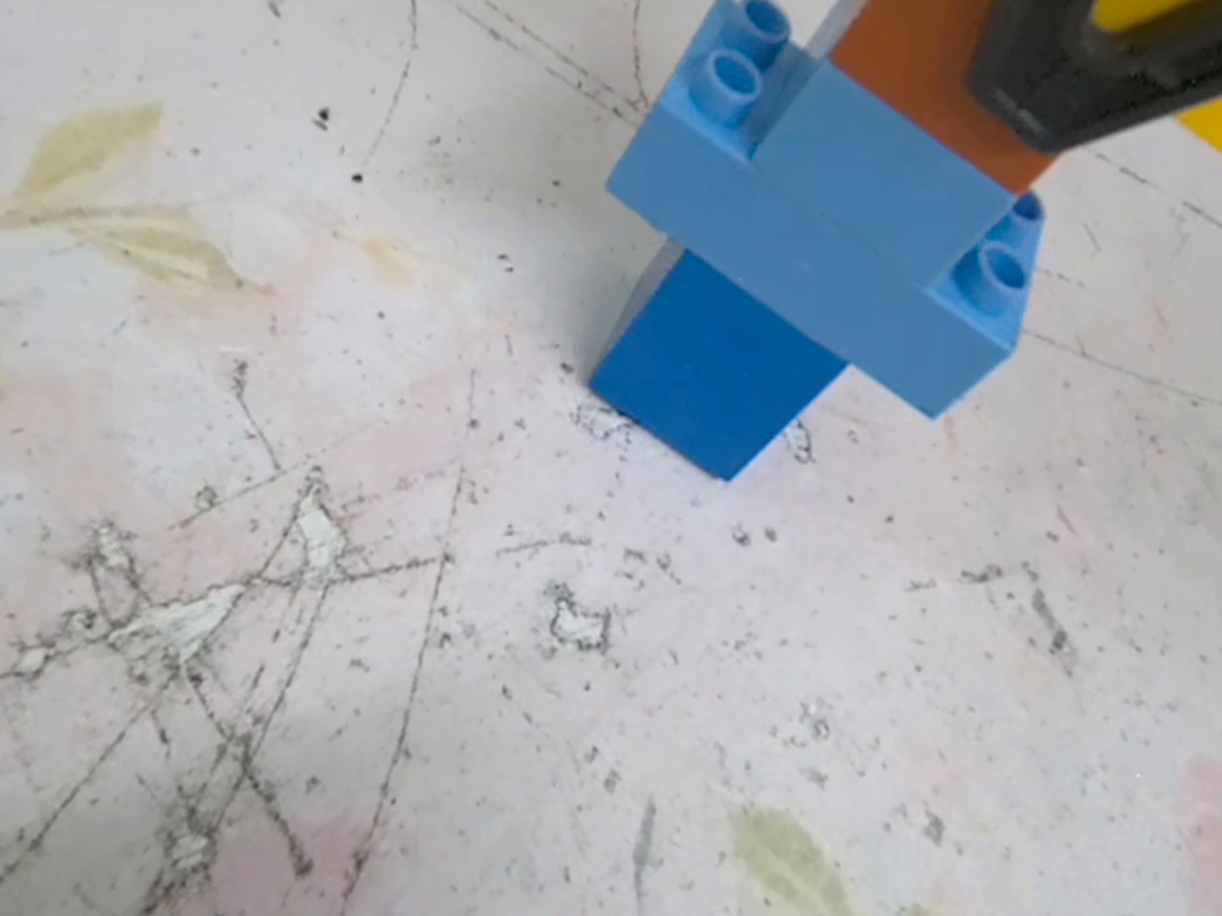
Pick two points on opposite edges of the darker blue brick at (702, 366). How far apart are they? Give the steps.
Physical size ≈ 3.2 cm
Edges: (630, 315), (786, 425)
Size in the image = √((786 - 630)² + (425 - 315)²) = 191 px
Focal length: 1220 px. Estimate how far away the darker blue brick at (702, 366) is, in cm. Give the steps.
Depth = focal length · physical size / size in the image = 1220 · 3.2 / 191 = 20.4 cm
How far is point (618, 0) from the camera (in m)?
0.273
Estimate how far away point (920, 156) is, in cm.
16.3
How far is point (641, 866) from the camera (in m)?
0.189
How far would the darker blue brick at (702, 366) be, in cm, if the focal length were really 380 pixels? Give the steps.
Depth = focal length · physical size / size in the image = 380 · 3.2 / 191 = 6.4 cm
